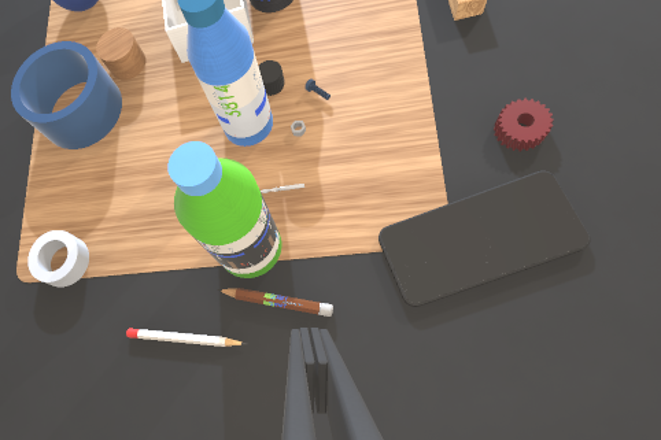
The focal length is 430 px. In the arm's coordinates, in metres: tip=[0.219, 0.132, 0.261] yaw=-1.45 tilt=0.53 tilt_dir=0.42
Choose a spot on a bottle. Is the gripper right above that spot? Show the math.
Bottle: pixel (224, 210)
Spot straight below the gripper: (336, 378)
Error right in the image ≈ -0.063 m
Error up in the image ≈ 0.101 m
Image right, in the arm's axes = (cos(yaw), sin(yaw)) = (cos(-1.45), sin(-1.45)) = (0.121, -0.993)
Image up, in the arm's axes = (-sin(yaw), cos(yaw)) = (0.993, 0.121)
Move = error right × image right + error up × image up = -0.063 × (0.121, -0.993) + 0.101 × (0.993, 0.121) = (0.093, 0.075) m
Target = tip + move = (0.219, 0.132) + (0.093, 0.075) = (0.312, 0.207) m
Length of the move = √(0.093² + 0.075²) = 0.119 m
Lined up (within 0.02 m)? 0.119 ≥ 0.02, so no
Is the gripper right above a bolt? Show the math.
Bolt: pixel (316, 89)
Spot straight below the gripper: (336, 378)
Error right in the image ≈ -0.008 m
Error up in the image ≈ 0.274 m
Image right, in the arm's axes = (cos(yaw), sin(yaw)) = (cos(-1.45), sin(-1.45)) = (0.121, -0.993)
Image up, in the arm's axes = (-sin(yaw), cos(yaw)) = (0.993, 0.121)
Move = error right × image right + error up × image up = -0.008 × (0.121, -0.993) + 0.274 × (0.993, 0.121) = (0.271, 0.041) m
Target = tip + move = (0.219, 0.132) + (0.271, 0.041) = (0.490, 0.173) m
Length of the move = √(0.271² + 0.041²) = 0.274 m
Lined up (within 0.02 m)? 0.274 ≥ 0.02, so no
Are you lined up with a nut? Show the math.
Nut: pixel (298, 132)
Spot straight below the gripper: (336, 378)
Error right in the image ≈ -0.026 m
Error up in the image ≈ 0.230 m
Image right, in the arm's axes = (cos(yaw), sin(yaw)) = (cos(-1.45), sin(-1.45)) = (0.121, -0.993)
Image up, in the arm's axes = (-sin(yaw), cos(yaw)) = (0.993, 0.121)
Move = error right × image right + error up × image up = -0.026 × (0.121, -0.993) + 0.230 × (0.993, 0.121) = (0.225, 0.054) m
Target = tip + move = (0.219, 0.132) + (0.225, 0.054) = (0.444, 0.186) m
Length of the move = √(0.225² + 0.054²) = 0.231 m
Lined up (within 0.02 m)? 0.231 ≥ 0.02, so no
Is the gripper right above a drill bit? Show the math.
Drill bit: pixel (284, 188)
Spot straight below the gripper: (336, 378)
Error right in the image ≈ -0.040 m
Error up in the image ≈ 0.173 m
Image right, in the arm's axes = (cos(yaw), sin(yaw)) = (cos(-1.45), sin(-1.45)) = (0.121, -0.993)
Image up, in the arm's axes = (-sin(yaw), cos(yaw)) = (0.993, 0.121)
Move = error right × image right + error up × image up = -0.040 × (0.121, -0.993) + 0.173 × (0.993, 0.121) = (0.167, 0.061) m
Target = tip + move = (0.219, 0.132) + (0.167, 0.061) = (0.386, 0.193) m
Length of the move = √(0.167² + 0.061²) = 0.178 m
Lined up (within 0.02 m)? 0.178 ≥ 0.02, so no
